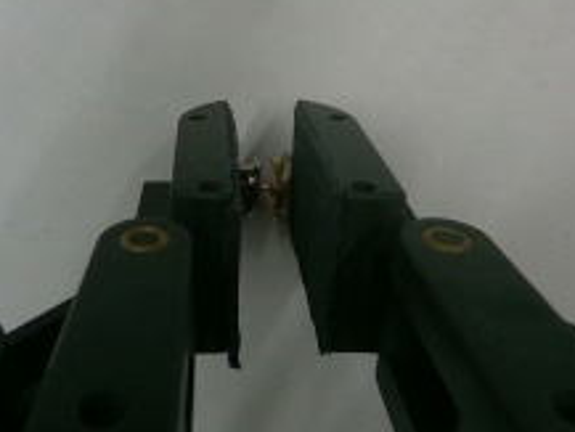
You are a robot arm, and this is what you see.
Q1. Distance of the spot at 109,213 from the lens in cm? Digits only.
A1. 11.5

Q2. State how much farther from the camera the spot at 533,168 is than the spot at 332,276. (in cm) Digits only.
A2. 3.1

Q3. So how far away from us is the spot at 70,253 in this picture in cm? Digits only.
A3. 11.6

